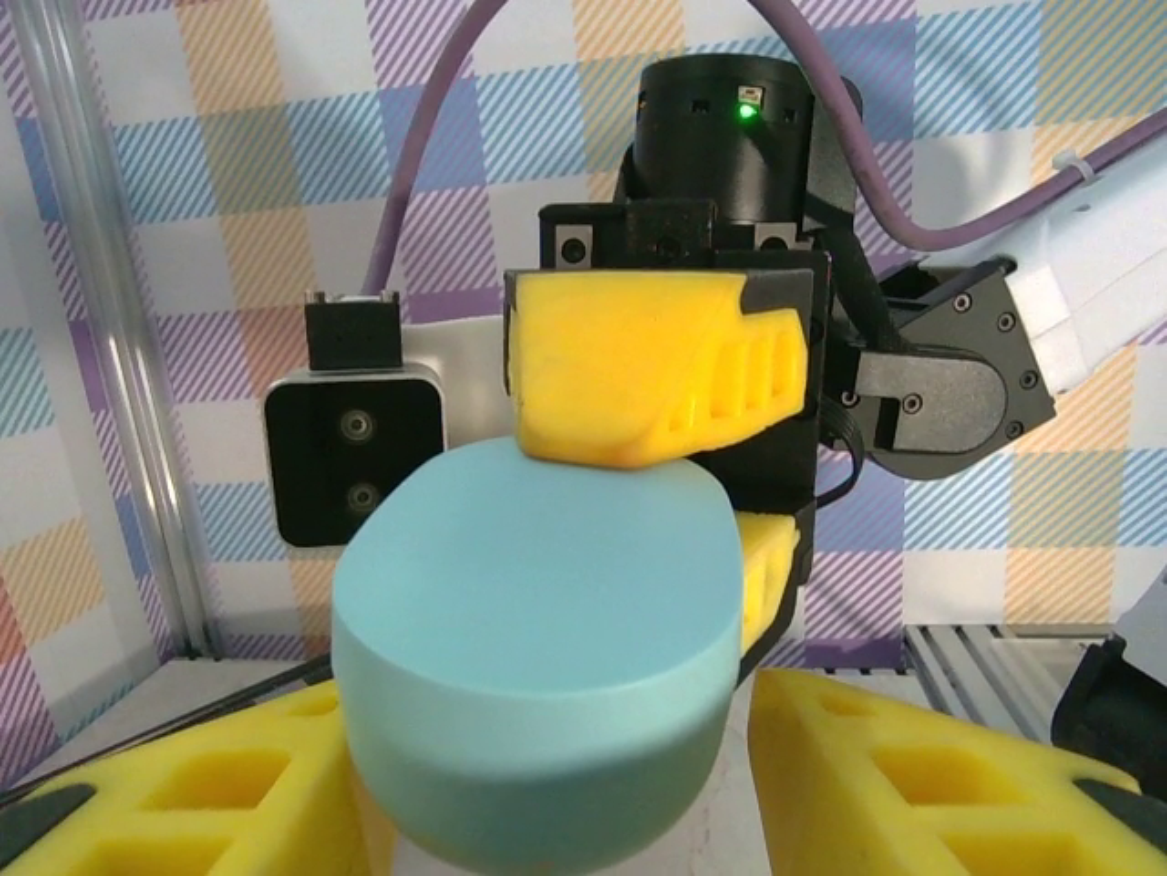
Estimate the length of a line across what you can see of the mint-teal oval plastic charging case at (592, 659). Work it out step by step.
Real size ≈ 3.4 cm
Edge pixels: (335, 649), (738, 666)
Apparent size = sqrt((738 - 335)^2 + (666 - 649)^2) = 403 px
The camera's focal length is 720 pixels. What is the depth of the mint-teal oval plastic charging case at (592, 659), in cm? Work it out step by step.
Distance = focal length * real size / apparent size = 720 * 3.4 / 403 = 6.1 cm
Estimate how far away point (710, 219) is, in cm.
15.4
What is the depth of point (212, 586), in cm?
78.1
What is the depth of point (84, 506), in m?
0.669
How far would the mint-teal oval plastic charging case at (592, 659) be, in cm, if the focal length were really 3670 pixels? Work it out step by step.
Distance = focal length * real size / apparent size = 3670 * 3.4 / 403 = 31.0 cm
